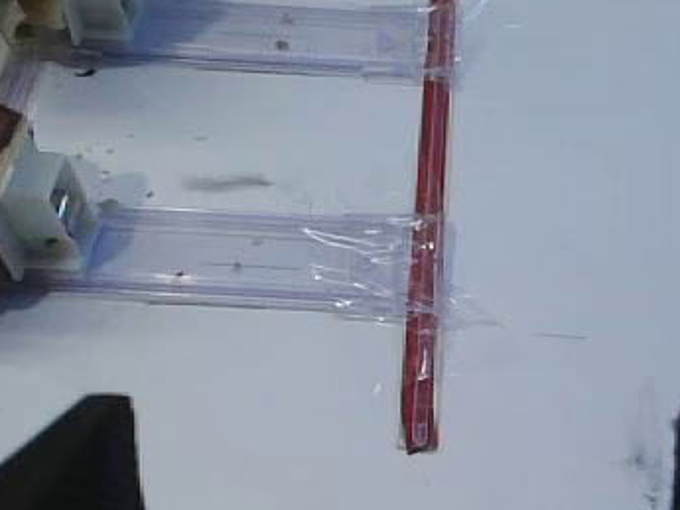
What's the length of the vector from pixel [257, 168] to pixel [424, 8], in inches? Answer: They're about 4.2 in apart.
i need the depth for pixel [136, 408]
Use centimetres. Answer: Roughly 31.1 cm from the viewpoint.
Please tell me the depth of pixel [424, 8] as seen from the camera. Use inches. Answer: Depth: 15.9 in.
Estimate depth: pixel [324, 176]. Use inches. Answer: 14.1 in.
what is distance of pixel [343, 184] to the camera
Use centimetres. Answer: Pixel [343, 184] sits about 35.5 cm away.
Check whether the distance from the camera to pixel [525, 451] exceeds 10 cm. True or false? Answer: true
